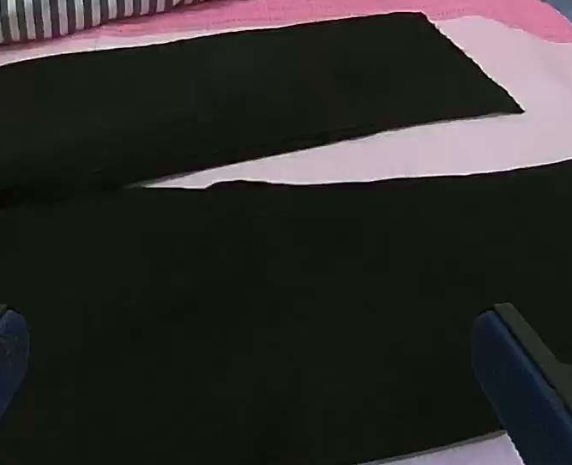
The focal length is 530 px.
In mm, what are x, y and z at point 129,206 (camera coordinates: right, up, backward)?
(-101, 16, -332)

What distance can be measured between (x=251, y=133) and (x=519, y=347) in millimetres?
315

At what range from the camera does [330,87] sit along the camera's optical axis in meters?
0.429

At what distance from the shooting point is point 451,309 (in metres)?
0.291

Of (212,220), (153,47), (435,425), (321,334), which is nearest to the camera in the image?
(435,425)

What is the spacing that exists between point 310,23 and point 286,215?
0.267m

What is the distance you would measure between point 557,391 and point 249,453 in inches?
7.26

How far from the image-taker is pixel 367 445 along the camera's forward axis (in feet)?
0.785

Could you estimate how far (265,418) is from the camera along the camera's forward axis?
0.247m

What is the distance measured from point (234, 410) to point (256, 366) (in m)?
0.027

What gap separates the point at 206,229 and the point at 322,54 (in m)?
0.229

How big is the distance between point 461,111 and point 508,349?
1.176ft

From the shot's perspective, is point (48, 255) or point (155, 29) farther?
point (155, 29)

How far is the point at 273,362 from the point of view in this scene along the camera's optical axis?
26.8 cm

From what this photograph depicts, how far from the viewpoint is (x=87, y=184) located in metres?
0.343

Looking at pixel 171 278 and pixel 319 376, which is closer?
pixel 319 376

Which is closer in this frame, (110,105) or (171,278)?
(171,278)

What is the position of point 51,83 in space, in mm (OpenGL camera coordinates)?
(-207, 128, -422)

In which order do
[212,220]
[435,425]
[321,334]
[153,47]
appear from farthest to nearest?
[153,47]
[212,220]
[321,334]
[435,425]

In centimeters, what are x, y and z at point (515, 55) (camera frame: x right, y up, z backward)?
(24.4, 17.6, -49.4)

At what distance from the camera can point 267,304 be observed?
29.0cm

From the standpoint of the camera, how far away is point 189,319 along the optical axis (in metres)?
0.281

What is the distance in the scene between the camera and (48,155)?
35.4cm
